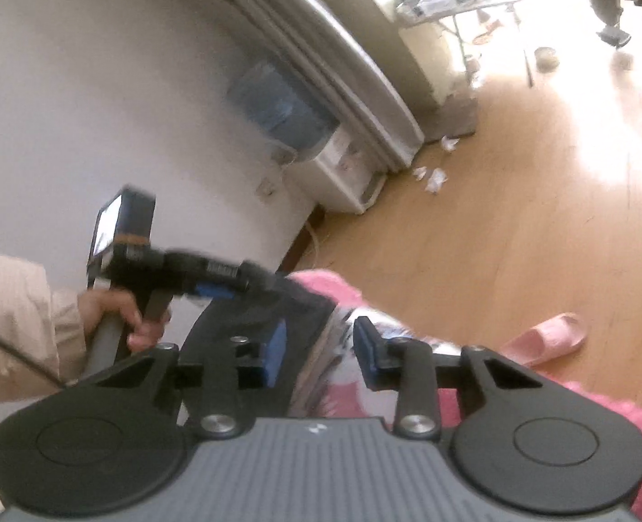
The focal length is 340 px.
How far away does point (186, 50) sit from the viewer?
103.2 centimetres

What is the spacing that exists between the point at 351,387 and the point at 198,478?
0.437 meters

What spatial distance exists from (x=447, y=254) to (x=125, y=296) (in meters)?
1.019

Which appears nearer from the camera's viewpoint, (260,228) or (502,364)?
(502,364)

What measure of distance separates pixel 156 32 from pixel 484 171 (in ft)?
4.402

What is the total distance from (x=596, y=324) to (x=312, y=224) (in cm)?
123.5

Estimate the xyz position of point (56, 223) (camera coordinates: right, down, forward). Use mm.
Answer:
(-903, -125, 896)

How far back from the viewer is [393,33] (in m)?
1.198

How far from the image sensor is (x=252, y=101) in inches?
45.29

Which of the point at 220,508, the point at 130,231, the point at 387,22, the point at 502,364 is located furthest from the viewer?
the point at 387,22

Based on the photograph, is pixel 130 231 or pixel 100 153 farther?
pixel 100 153

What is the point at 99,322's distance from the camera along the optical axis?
9.85 inches

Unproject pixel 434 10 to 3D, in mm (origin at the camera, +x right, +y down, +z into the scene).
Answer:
(462, -1016, 1047)

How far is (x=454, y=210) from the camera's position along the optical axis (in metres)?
1.148

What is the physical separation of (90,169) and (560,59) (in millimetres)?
2060

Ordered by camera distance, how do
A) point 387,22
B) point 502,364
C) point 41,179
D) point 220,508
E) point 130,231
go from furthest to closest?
point 387,22, point 41,179, point 130,231, point 502,364, point 220,508

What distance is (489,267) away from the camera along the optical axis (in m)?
0.956

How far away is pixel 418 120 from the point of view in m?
1.502

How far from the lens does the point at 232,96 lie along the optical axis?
1.167 m

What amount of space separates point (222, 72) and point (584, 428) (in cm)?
141.8

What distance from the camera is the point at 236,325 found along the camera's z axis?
0.472 m

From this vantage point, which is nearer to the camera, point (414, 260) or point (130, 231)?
point (130, 231)

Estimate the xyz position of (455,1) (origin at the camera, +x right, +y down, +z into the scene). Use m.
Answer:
(0.536, -1.032, 0.978)
